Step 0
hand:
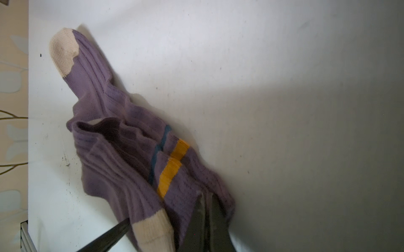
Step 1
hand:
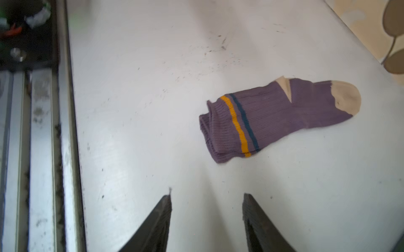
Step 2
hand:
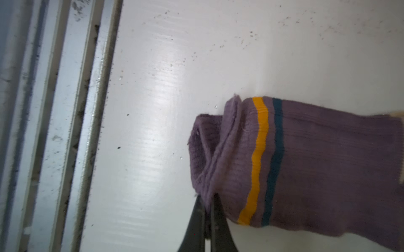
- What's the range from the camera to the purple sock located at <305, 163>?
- about 11.8 centimeters
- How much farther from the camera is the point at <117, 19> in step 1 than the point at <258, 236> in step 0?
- 17.9 centimeters
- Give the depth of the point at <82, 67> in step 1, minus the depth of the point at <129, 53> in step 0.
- 7.3 centimeters
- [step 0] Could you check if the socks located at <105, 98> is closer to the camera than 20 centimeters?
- yep
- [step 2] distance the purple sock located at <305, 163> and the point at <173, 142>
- about 11.4 centimeters
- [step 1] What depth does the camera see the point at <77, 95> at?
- about 20.0 centimeters
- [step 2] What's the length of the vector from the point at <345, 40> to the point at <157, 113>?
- about 17.8 centimeters
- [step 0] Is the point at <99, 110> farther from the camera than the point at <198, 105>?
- yep
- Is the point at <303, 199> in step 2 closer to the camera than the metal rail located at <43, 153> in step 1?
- yep
